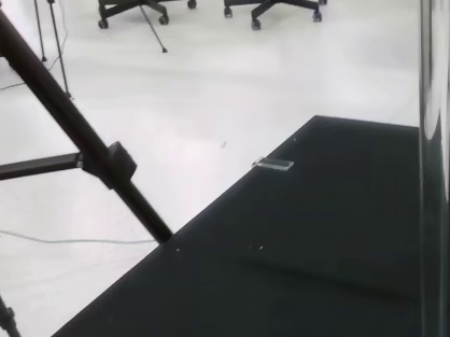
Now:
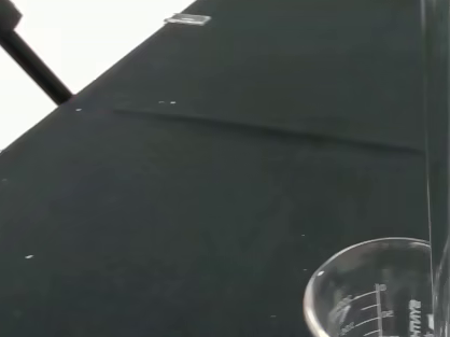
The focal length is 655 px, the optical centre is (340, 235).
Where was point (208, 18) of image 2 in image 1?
[292, 164]
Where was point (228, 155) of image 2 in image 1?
[309, 307]
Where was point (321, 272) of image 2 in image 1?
out of view
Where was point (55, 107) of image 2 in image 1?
[156, 246]
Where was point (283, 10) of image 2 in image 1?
[359, 160]
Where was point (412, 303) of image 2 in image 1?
out of view
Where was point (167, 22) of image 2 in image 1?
[255, 165]
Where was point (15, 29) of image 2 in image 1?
[131, 179]
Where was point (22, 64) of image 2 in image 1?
[131, 207]
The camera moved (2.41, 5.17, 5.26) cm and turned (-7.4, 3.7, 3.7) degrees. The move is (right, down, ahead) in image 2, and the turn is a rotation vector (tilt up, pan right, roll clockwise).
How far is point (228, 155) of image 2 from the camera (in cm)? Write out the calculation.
Match in image 1: (309, 307)
Lens distortion: small
Corrected for the turn = (309, 307) rotated by (7.4, -3.7, -3.7) degrees = (269, 226)
Shift in y = 226 - 155 = 71 px
Pixels from centre = 226 - 235 = -9 px
Depth = (focal length * move down - pixels from centre * move ahead) / shift = (655 * 5.17 - (-9) * 5.26) / 71 = (3386.35 - (-47.34)) / 71 = 3433.69 / 71 = 48.4 cm
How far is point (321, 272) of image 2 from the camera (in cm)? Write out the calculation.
Match in image 1: out of view, so can't triangulate
Depth by eye ≈ 25.4 cm
